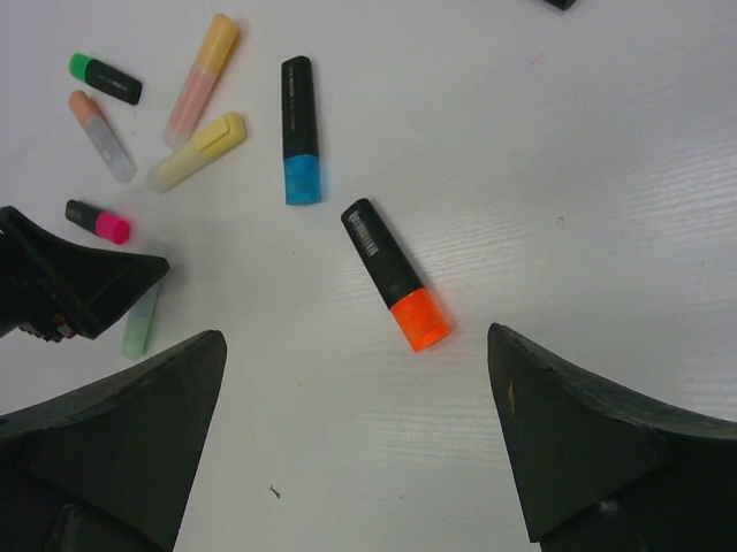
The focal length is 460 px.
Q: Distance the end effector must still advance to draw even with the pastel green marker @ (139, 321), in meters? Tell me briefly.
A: Around 0.161 m forward.
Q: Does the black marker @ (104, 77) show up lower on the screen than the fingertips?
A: No.
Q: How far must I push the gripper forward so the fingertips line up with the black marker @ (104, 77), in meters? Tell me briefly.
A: It's 0.348 m.
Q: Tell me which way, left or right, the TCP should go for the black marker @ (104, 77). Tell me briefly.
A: I'm going with left.
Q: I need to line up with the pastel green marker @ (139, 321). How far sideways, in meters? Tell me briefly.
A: My estimate is 0.209 m to the left.
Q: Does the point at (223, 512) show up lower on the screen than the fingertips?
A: Yes.
